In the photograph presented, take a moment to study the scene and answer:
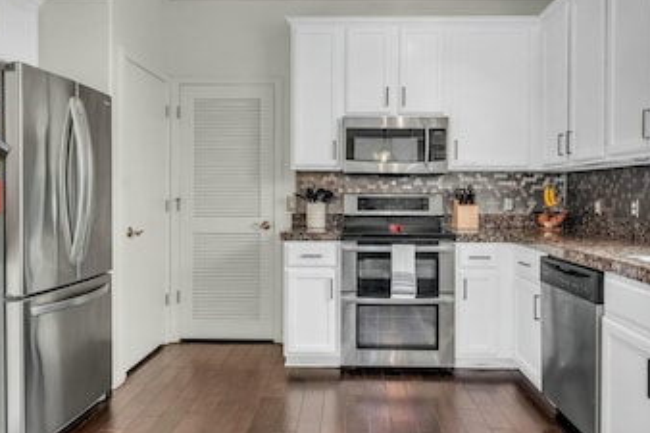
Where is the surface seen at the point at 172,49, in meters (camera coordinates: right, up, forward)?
(-1.21, 1.34, 4.66)

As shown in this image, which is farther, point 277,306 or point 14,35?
point 277,306

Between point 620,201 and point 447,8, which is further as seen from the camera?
point 447,8

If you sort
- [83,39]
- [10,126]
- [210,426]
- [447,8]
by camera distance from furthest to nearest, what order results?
[447,8], [83,39], [210,426], [10,126]

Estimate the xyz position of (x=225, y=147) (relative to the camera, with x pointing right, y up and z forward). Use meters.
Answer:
(-0.78, 0.56, 4.69)

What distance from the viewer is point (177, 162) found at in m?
4.67

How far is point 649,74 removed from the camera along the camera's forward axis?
258 cm

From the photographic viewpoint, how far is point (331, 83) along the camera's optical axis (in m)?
4.14

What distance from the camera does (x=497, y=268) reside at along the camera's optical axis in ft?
12.5

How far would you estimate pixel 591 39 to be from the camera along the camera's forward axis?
3176mm

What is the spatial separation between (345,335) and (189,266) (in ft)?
5.00

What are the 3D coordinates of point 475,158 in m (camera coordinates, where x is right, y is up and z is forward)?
(1.09, 0.42, 4.15)

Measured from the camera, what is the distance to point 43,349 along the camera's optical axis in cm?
274

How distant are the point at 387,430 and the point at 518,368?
1.28 m

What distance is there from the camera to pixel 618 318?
236cm

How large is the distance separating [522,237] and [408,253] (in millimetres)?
734

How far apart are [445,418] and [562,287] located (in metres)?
0.92

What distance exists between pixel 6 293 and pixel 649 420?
2608 mm

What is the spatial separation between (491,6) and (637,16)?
2.02 m

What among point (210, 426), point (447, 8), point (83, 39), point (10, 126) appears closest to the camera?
point (10, 126)

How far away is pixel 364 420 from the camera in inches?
121

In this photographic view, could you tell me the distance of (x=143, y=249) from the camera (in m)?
4.18

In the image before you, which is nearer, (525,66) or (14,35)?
(14,35)
